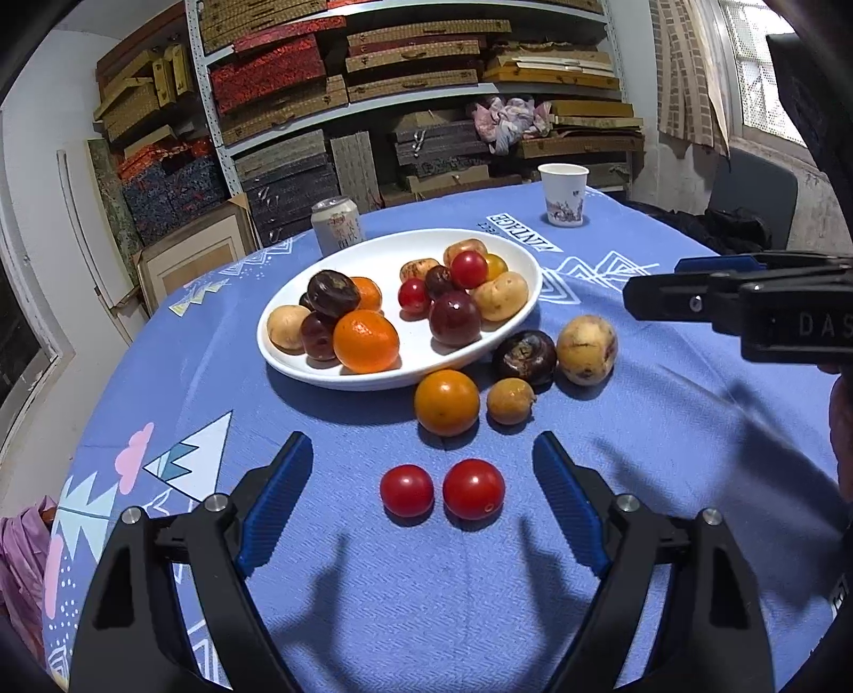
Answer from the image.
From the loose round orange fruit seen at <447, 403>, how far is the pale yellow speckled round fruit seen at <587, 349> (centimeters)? 9.1cm
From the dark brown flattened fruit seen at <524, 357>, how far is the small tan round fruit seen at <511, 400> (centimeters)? 4.1cm
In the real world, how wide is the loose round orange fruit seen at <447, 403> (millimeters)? 37mm
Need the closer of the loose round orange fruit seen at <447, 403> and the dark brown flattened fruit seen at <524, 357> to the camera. the loose round orange fruit
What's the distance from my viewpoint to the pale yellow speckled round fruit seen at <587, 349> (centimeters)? 17.9cm
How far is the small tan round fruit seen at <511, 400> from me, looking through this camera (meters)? 0.178m
